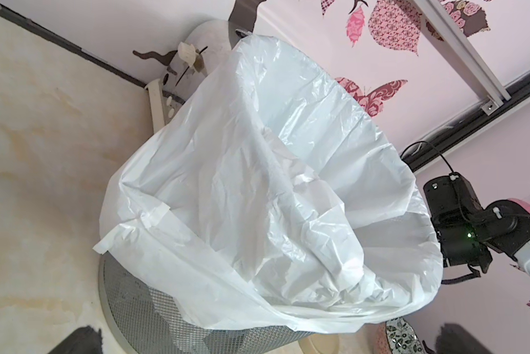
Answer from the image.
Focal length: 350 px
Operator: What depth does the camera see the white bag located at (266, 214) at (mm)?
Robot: Around 213 mm
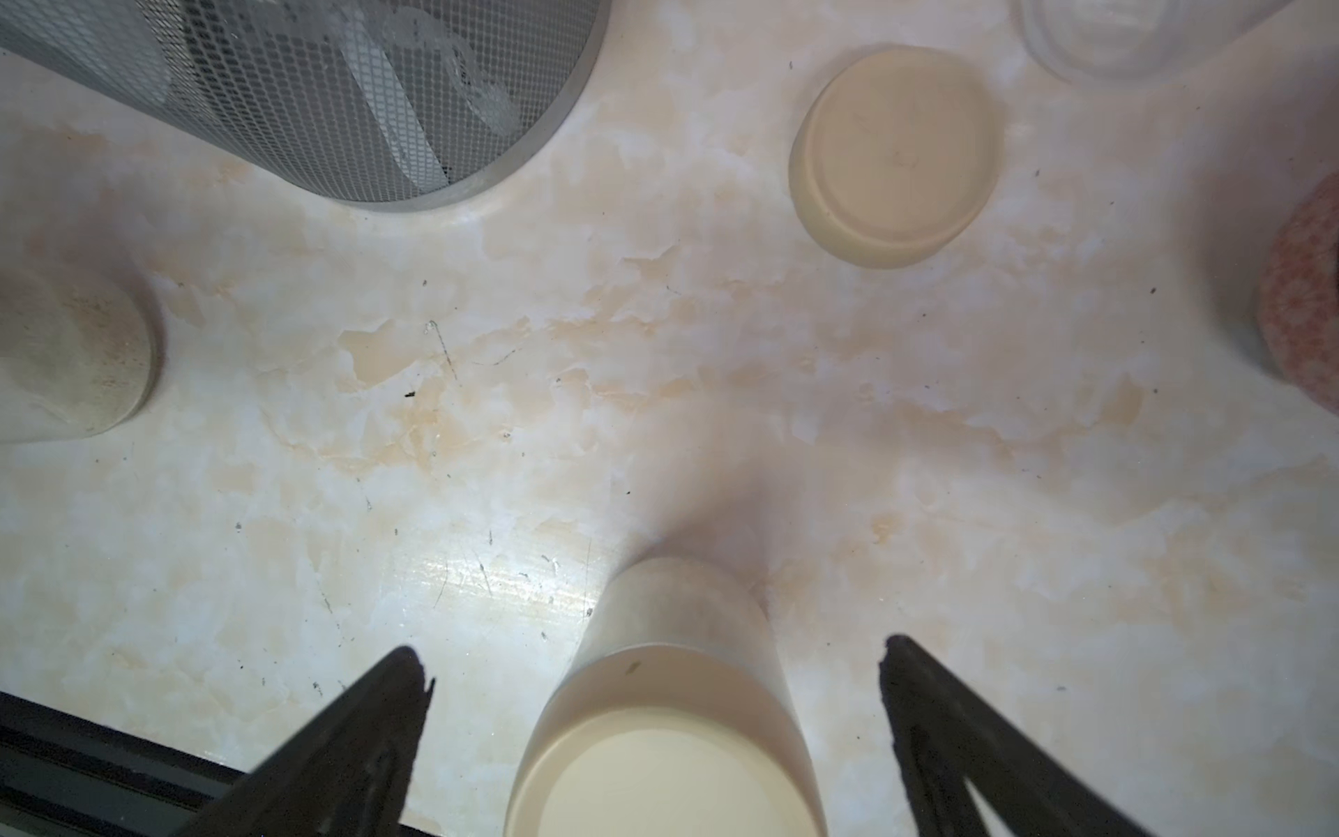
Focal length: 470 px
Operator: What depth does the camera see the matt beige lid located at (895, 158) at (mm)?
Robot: Around 206 mm
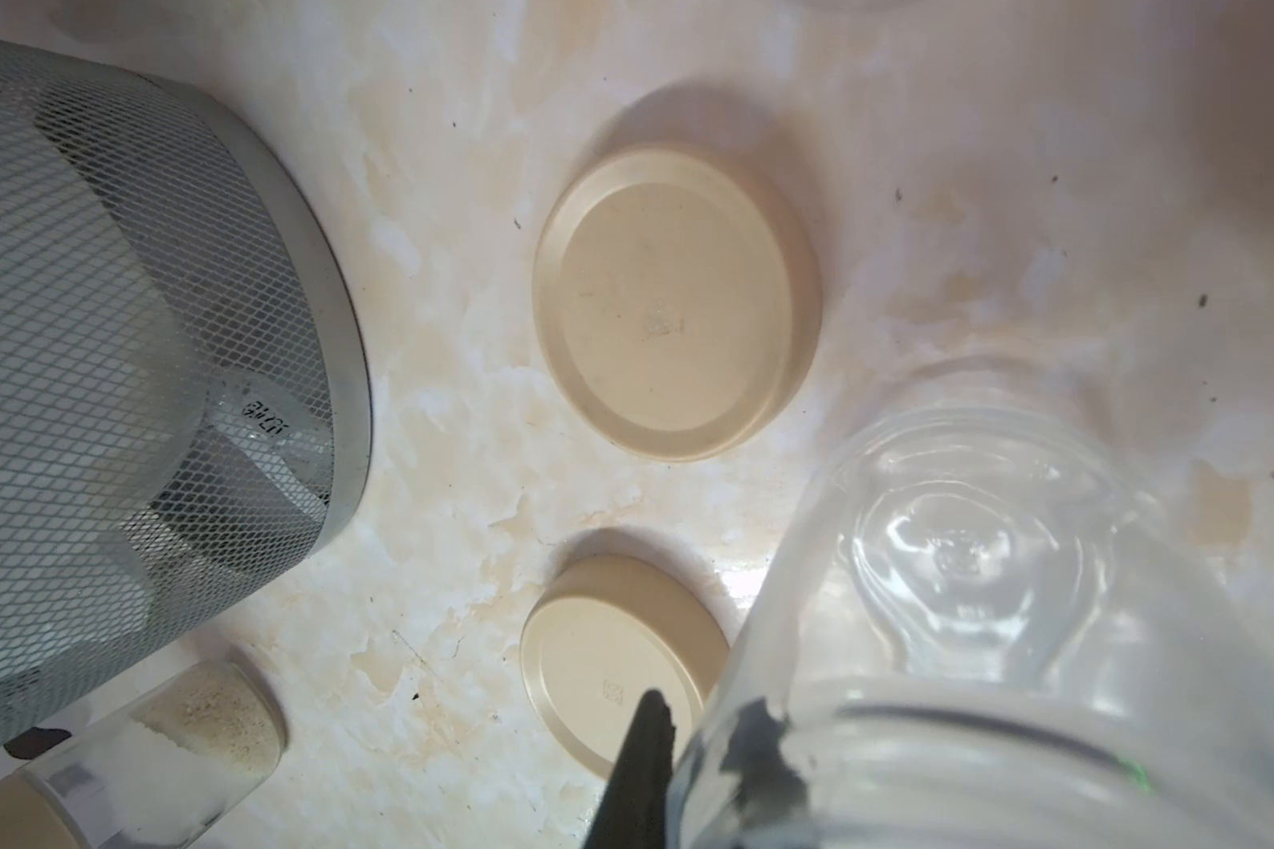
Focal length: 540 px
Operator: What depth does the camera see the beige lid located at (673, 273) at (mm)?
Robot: Around 146 mm
